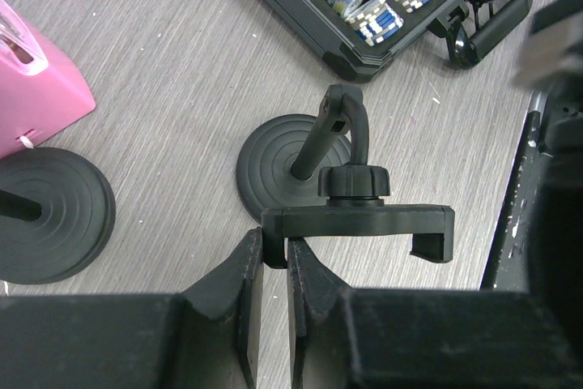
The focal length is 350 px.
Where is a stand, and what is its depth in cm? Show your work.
Position in the image: (37, 222)
Opposite edges: (11, 155), (51, 281)
Size in the image = √((51 − 11)² + (281 − 155)²) = 132 px
Actual size ≈ 10.8 cm
Distance from the camera = focal length × actual size ÷ size in the image = 350 × 10.8 ÷ 132 = 28.6 cm
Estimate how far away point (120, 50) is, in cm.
32.7
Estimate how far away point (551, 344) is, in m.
0.031
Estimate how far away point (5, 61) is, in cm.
22.7
